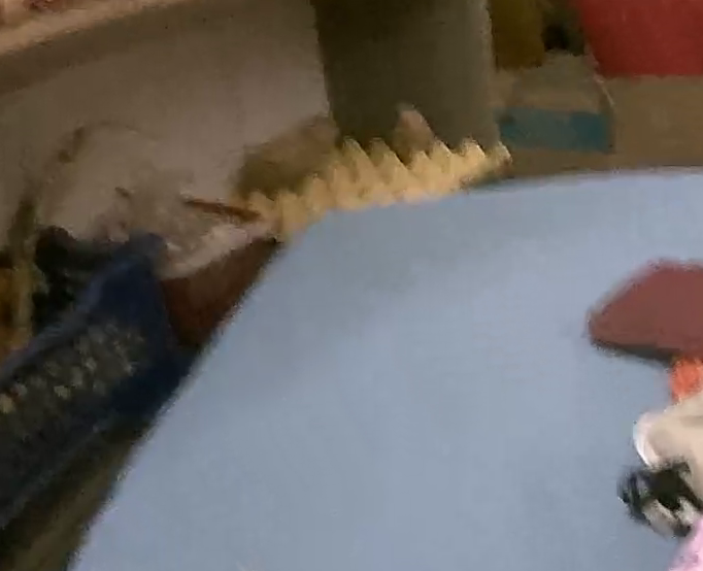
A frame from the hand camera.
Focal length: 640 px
depth reading for the point at (x=497, y=3) - 33.7 inches
the point at (x=593, y=548) camera distance - 6.9 inches
camera-to-point at (x=99, y=206) distance - 23.8 inches
